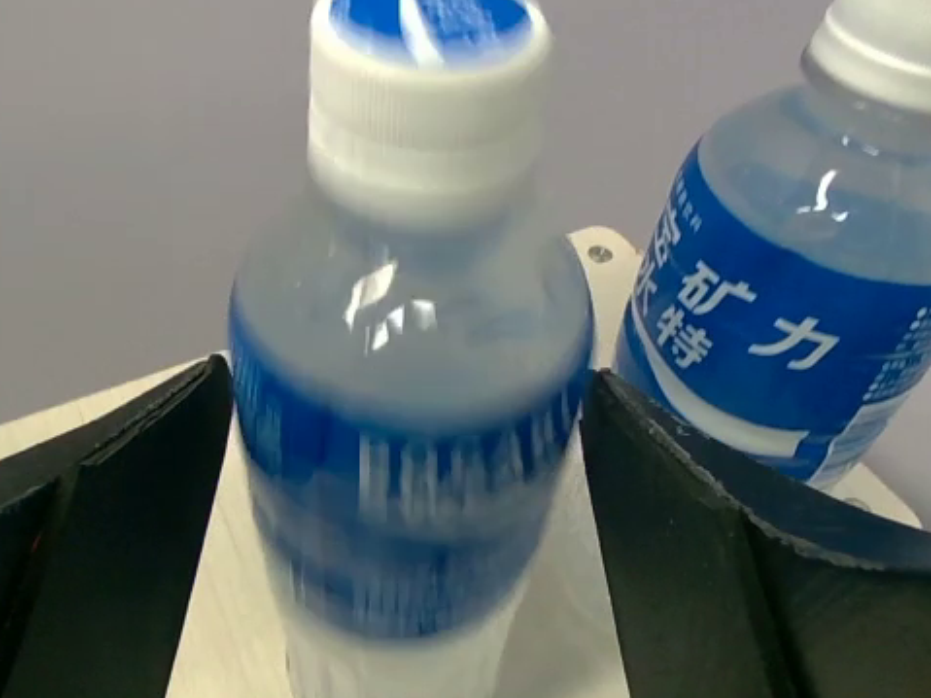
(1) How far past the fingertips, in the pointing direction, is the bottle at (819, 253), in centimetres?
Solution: 1.2 centimetres.
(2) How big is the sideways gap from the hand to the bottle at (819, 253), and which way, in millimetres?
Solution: Right by 75 millimetres.
